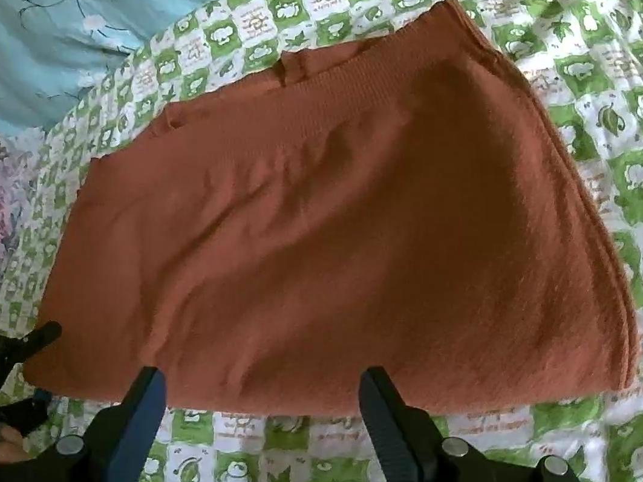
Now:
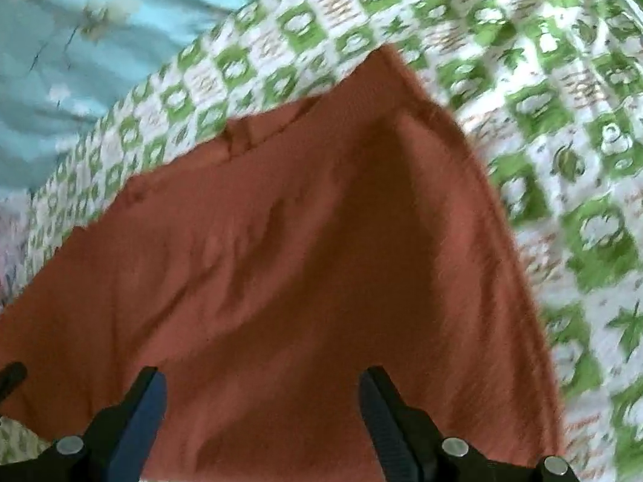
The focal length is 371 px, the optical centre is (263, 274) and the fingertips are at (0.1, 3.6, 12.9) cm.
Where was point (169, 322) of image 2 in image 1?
[210, 242]
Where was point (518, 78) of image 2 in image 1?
[565, 47]
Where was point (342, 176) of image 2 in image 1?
[406, 105]
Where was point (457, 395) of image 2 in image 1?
[545, 290]
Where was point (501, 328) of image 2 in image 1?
[577, 234]
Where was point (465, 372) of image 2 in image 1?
[551, 267]
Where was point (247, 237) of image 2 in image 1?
[301, 160]
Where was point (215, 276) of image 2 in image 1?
[265, 196]
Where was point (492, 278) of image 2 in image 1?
[563, 194]
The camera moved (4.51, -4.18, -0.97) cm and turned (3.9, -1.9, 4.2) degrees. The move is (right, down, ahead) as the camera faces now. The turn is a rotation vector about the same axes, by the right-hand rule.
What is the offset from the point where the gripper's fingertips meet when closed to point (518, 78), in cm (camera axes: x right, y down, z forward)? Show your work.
Match in image 1: (565, 47)
Lens distortion: too large to triangulate
Depth by eye ≈ 17.4 cm
Right of the camera ≈ 16.6 cm
Down from the camera ≈ -12.8 cm
From the fingertips = (right, down, depth) − fingertips = (16.6, -12.8, 17.4) − (0.1, 3.6, 12.9) = (16.5, -16.4, 4.5) cm
Would closing now pinch that exact spot? no
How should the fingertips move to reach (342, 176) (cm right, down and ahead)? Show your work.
Match in image 1: (406, 105)
Lens distortion: too large to triangulate
Depth by eye ≈ 23.4 cm
Right of the camera ≈ 5.2 cm
Down from the camera ≈ -6.5 cm
From the fingertips = (right, down, depth) − fingertips = (5.2, -6.5, 23.4) − (0.1, 3.6, 12.9) = (5.1, -10.1, 10.5) cm
Would closing now pinch that exact spot? no
